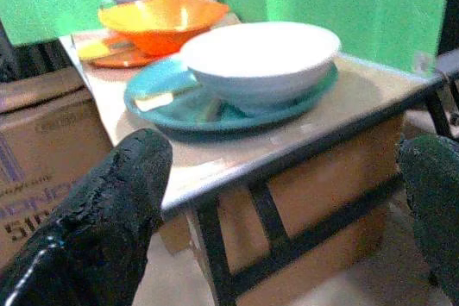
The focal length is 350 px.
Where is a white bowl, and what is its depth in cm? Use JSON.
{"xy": [259, 65], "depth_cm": 39.6}
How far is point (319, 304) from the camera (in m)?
0.837
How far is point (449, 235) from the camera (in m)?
0.076
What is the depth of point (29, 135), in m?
0.766
